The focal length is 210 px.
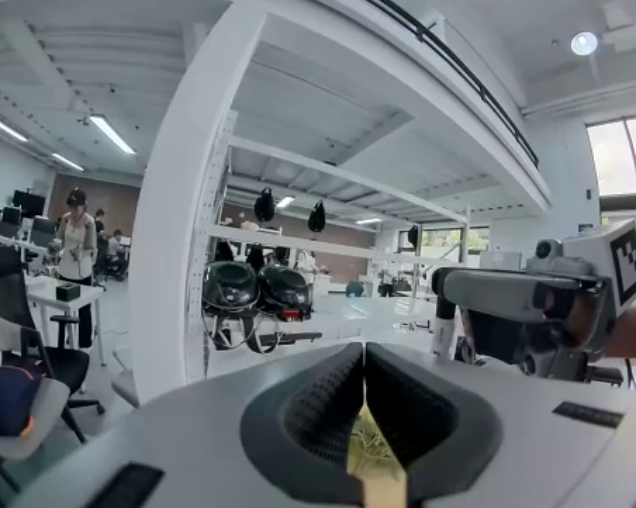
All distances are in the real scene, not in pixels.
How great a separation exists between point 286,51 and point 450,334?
2062 mm

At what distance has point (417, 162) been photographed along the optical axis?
2.708 m

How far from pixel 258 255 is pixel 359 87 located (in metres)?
1.699

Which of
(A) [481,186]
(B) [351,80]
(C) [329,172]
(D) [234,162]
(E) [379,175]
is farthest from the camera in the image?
(E) [379,175]

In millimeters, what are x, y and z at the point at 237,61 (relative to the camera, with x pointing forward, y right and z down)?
(776, -427, -889)

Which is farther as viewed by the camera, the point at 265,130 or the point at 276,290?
the point at 265,130

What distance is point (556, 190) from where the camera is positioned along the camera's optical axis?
2467 mm

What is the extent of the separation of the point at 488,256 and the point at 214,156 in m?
4.865

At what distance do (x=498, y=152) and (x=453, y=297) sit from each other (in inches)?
105.72

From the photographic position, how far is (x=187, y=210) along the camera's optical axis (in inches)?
30.99

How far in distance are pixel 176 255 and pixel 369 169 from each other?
3171 millimetres

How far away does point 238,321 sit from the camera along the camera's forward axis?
981 mm

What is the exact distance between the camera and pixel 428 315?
1471 mm

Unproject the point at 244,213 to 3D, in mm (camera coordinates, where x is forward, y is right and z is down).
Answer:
(5855, -2076, -1109)

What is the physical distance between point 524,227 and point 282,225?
578.1cm

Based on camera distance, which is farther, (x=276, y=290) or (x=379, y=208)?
(x=379, y=208)

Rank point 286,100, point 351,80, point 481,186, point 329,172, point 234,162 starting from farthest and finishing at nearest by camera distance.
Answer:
point 481,186 > point 286,100 > point 351,80 > point 234,162 > point 329,172

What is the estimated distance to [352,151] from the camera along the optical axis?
2553 mm

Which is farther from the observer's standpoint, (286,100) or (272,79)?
(286,100)

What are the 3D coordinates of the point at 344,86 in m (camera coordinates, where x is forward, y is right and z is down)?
(1.592, 0.179, -1.519)

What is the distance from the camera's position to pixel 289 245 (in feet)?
3.477

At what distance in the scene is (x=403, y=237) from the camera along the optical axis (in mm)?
5539

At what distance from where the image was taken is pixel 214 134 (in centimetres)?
85.8
